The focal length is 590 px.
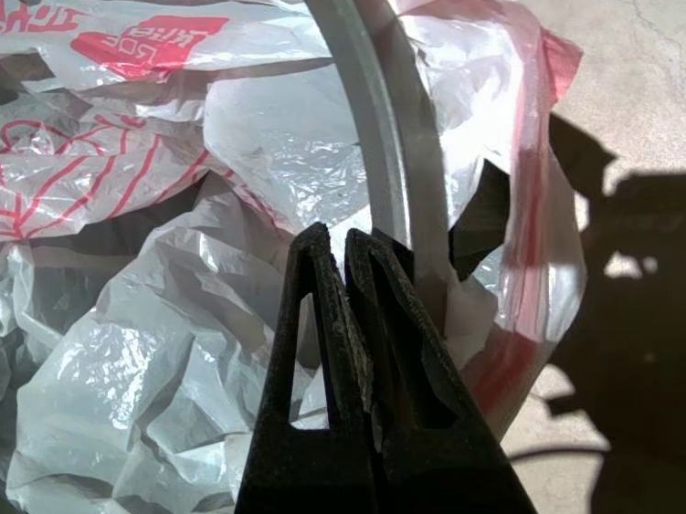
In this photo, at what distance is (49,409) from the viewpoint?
8.27 inches

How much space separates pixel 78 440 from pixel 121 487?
2.4 centimetres

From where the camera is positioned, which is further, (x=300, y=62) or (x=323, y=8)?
(x=300, y=62)

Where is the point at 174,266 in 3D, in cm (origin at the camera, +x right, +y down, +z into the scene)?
(-6.6, 0.4, 22.4)

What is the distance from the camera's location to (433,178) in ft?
0.403

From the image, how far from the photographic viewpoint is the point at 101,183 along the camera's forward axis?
23.3 cm

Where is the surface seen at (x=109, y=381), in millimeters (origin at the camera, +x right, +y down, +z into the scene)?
(-85, 45, 207)

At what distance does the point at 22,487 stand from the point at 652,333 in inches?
13.07

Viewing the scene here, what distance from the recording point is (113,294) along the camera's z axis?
214 millimetres

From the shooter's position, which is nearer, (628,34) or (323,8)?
(323,8)

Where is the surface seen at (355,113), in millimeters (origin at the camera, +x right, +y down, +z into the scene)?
(2, -30, 126)

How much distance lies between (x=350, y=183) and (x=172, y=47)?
6.3 cm

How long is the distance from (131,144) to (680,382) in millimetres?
321

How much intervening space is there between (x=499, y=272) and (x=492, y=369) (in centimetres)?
2.1

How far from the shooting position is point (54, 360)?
210 millimetres

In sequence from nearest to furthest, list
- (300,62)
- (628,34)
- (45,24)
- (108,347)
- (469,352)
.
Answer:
1. (469,352)
2. (300,62)
3. (45,24)
4. (108,347)
5. (628,34)

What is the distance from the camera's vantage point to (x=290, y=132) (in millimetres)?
149

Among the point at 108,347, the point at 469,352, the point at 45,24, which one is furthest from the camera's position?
the point at 108,347

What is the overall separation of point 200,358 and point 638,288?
0.264 metres

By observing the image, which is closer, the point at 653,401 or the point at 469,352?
the point at 469,352

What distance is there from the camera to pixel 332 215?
0.146 metres

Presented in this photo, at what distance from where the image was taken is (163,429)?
8.00 inches

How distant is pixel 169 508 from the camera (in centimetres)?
19.8
